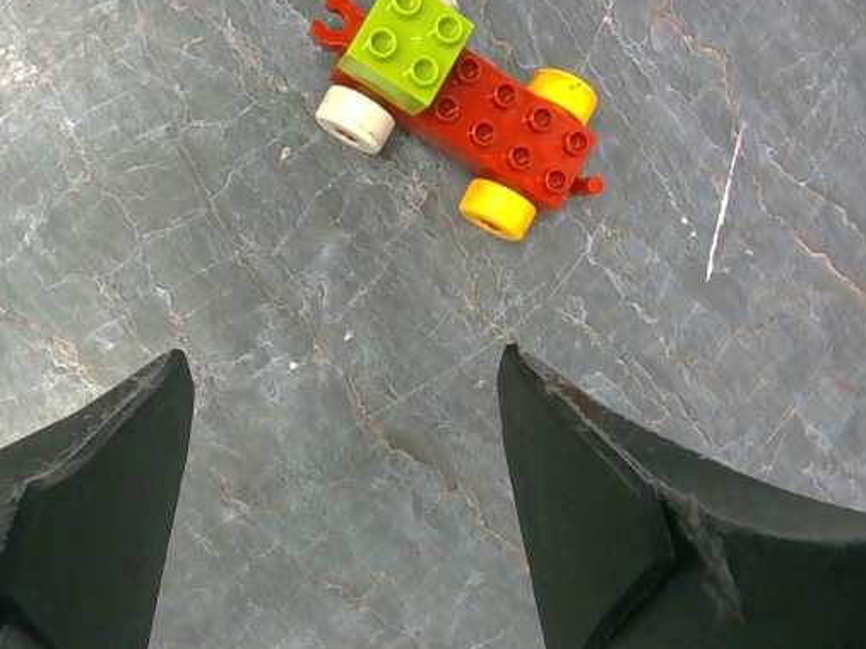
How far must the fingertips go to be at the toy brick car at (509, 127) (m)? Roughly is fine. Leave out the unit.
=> 0.15
